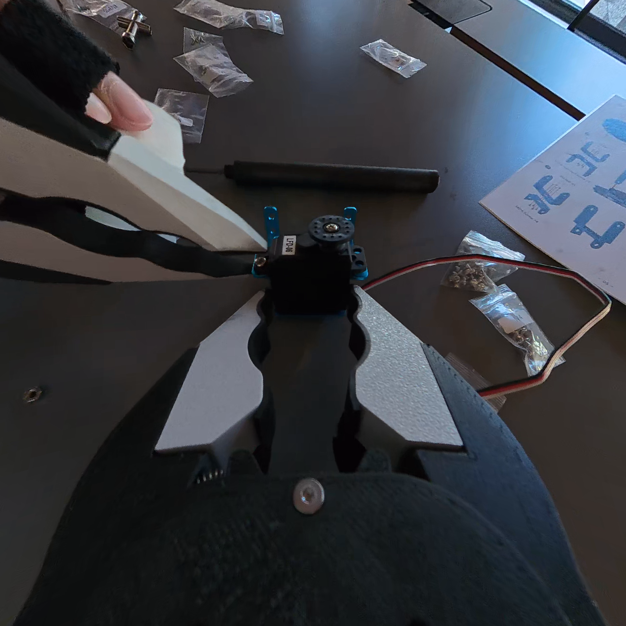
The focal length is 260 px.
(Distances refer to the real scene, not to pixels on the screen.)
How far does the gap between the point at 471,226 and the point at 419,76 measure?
192mm

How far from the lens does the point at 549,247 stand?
20.4cm

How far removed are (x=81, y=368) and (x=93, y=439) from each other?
3.8cm

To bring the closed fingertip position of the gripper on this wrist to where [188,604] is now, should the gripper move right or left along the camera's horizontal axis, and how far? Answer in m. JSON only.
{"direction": "left", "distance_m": 0.017}

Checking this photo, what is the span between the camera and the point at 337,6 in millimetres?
308

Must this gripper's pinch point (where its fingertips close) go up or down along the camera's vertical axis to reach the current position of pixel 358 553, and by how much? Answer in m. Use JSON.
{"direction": "down", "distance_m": 0.053}

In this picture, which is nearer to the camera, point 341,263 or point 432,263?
point 341,263

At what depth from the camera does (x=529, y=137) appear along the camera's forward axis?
25.8 cm

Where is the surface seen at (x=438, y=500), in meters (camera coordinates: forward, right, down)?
(0.049, 0.024, 0.035)

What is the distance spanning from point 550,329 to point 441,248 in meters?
0.090

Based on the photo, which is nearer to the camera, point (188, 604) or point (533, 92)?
point (188, 604)

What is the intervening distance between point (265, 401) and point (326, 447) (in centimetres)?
8.1

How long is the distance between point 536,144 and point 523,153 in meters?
0.023

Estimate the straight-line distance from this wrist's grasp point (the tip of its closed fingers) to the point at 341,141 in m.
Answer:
0.155

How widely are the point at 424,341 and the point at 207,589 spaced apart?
15.5 cm

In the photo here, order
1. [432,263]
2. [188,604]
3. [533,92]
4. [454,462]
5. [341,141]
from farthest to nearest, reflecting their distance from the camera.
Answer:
1. [533,92]
2. [341,141]
3. [432,263]
4. [454,462]
5. [188,604]

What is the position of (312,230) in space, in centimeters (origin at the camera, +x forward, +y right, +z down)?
(11.9, 0.0, -3.8)

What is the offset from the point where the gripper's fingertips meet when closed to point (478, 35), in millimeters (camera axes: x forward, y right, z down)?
(169, 205, -327)

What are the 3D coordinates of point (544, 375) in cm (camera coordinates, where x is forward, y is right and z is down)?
(16.3, 14.4, 3.9)

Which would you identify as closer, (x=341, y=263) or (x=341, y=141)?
(x=341, y=263)

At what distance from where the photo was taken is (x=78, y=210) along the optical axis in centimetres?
11.0

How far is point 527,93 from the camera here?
287mm

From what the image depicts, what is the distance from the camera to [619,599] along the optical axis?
0.417ft

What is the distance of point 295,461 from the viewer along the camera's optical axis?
0.440 feet

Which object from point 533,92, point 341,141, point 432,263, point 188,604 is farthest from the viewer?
point 533,92

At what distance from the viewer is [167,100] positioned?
0.218 metres

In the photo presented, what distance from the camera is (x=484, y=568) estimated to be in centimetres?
4.2
